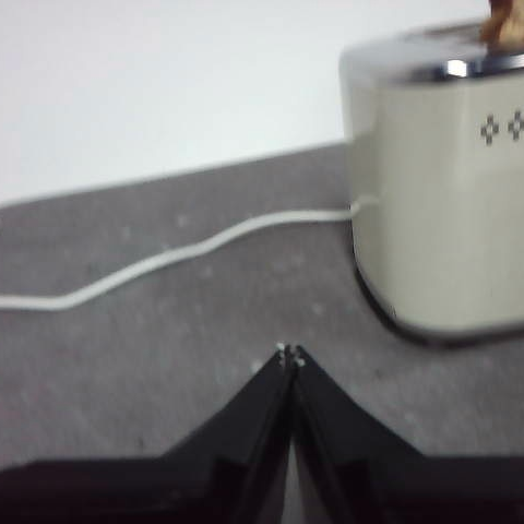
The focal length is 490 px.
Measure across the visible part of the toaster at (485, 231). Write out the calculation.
Physical span ~ 16.0 cm
Edges: (485, 46), (485, 332)
Span in pixels = 332 - 46 = 286 px
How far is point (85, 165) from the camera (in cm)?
73.9
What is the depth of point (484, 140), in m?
0.239
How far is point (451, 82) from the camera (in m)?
0.230
